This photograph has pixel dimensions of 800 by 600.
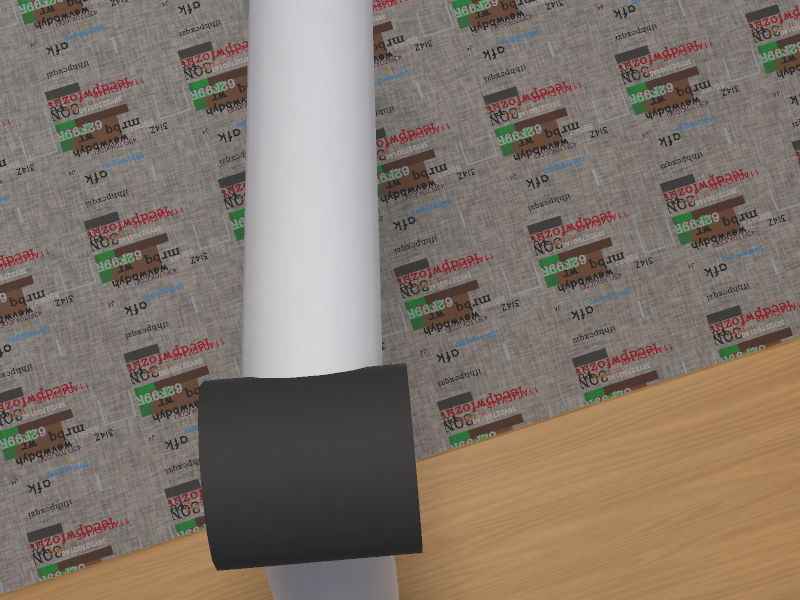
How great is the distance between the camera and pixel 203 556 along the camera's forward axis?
1265mm

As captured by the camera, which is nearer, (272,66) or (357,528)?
(357,528)

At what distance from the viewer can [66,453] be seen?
2153 mm

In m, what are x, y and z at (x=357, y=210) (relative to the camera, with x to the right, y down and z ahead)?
(-0.019, -0.040, 0.829)

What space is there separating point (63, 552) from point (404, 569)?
0.961m

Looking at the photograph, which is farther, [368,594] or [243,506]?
[368,594]

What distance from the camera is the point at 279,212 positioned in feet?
2.695

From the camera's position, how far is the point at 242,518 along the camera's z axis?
746mm

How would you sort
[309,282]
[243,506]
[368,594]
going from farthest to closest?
[368,594] > [309,282] > [243,506]

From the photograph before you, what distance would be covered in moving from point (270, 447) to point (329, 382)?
1.56 inches

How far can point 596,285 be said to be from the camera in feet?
7.154

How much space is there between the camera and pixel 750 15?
2230mm

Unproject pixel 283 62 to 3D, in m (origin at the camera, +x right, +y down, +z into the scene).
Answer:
(-0.054, -0.111, 0.869)

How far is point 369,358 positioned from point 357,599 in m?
0.125

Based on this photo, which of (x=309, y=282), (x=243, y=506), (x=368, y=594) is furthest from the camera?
(x=368, y=594)

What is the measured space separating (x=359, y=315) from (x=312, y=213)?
0.053 meters

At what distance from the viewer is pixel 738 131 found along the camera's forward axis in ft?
7.245

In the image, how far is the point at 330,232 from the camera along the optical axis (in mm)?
814

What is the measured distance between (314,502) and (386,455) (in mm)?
34

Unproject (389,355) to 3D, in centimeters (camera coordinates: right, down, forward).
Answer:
(-1.2, 6.5, 216.9)

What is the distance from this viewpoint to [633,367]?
2165mm

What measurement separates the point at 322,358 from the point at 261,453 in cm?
5.4
